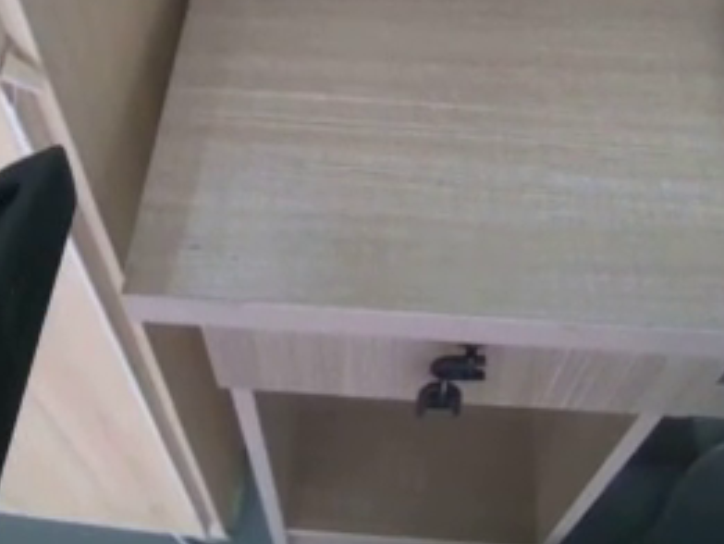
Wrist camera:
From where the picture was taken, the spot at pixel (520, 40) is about 53.8 centimeters away.
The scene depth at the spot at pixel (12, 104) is 38.8 centimeters.
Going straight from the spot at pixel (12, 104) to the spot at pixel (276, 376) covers 23.8 centimeters.
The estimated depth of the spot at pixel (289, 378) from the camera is 56.1 centimeters.
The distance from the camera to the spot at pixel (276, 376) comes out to 55.7 centimeters.
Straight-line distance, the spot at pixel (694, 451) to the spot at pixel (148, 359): 78.6 centimeters.
